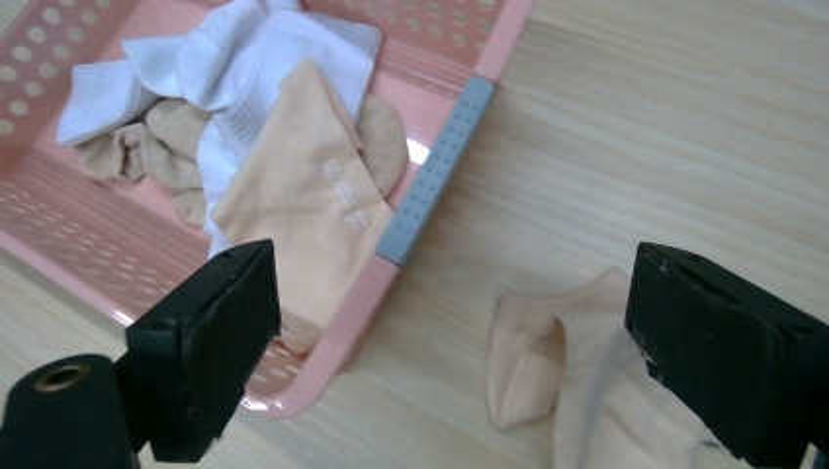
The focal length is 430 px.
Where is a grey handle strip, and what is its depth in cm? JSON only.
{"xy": [397, 239], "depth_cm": 14.9}
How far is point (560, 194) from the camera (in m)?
0.23
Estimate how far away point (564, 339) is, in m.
0.21
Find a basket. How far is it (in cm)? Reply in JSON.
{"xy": [102, 258], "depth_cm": 20.5}
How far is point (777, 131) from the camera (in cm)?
22.5
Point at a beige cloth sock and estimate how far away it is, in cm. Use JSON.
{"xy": [304, 200], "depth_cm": 22.1}
